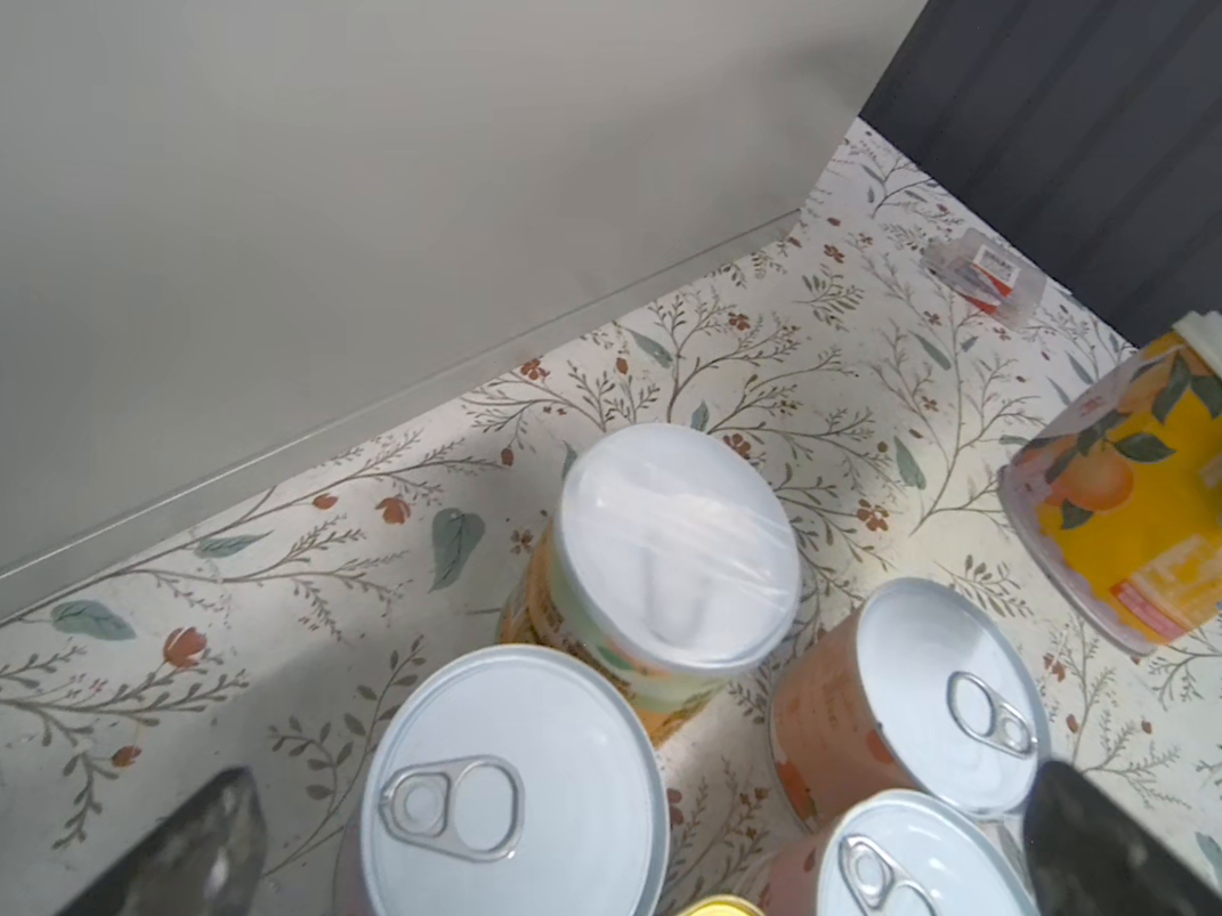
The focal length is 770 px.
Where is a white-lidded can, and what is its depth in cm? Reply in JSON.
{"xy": [893, 898], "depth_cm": 20.7}
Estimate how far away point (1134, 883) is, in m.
0.074
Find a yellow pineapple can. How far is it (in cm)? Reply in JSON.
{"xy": [1122, 508], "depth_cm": 20.7}
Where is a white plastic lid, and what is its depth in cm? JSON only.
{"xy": [673, 527], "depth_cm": 22.0}
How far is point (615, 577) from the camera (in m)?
0.204
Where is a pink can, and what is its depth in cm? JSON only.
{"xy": [908, 703], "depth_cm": 24.7}
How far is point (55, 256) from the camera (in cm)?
15.9
